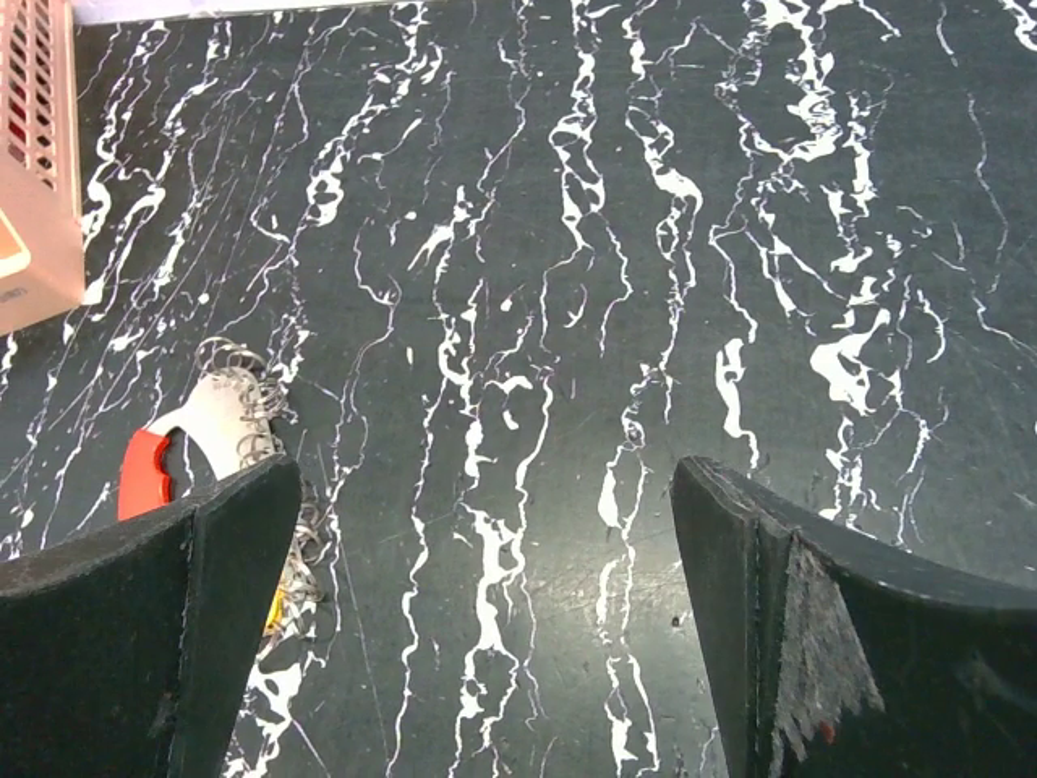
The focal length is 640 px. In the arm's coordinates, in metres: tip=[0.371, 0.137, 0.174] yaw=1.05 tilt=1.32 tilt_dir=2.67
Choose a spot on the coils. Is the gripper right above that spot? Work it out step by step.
Coils: at (266, 394)
Going straight down, the gripper lands at: (560, 575)
Offset right in the image ≈ -0.158 m
Offset up in the image ≈ 0.102 m
Image right, in the arm's axes = (cos(yaw), sin(yaw)) = (cos(1.05), sin(1.05)) = (0.498, 0.867)
Image up, in the arm's axes = (-sin(yaw), cos(yaw)) = (-0.867, 0.498)
Move = offset right × image right + offset up × image up = -0.158 × (0.498, 0.867) + 0.102 × (-0.867, 0.498) = (-0.167, -0.086) m
Goal = tip + move = (0.371, 0.137) + (-0.167, -0.086) = (0.204, 0.051) m
Length of the move = √((-0.167)² + (-0.086)²) = 0.188 m
Lined up (within 0.02 m)? 0.188 ≥ 0.02, so no
